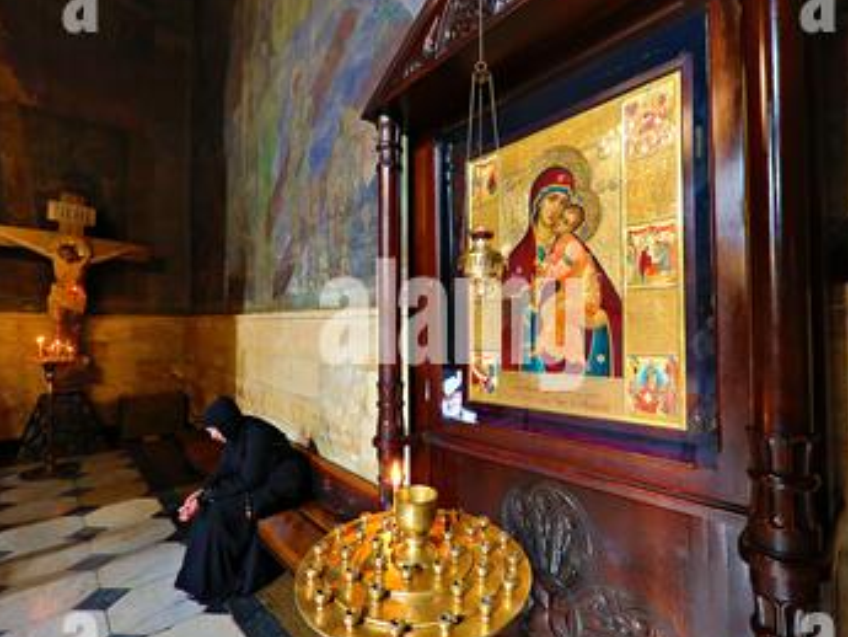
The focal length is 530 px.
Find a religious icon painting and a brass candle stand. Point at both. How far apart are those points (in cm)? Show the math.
Religious icon painting: at (588, 259), depth ≈ 152.8 cm
Brass candle stand: at (414, 584), depth ≈ 124.4 cm
Difference across the image ≈ 93.8 cm
Depth difference = 152.8 - 124.4 = 28.4 cm
Total distance = √(difference across the image² + depth difference²) = √(93.8² + 28.4²) = 98.0 cm
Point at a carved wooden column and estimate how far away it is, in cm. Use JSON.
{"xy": [389, 308], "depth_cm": 200.3}
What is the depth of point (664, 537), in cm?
134.7
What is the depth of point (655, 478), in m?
1.357
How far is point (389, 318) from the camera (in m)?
1.999
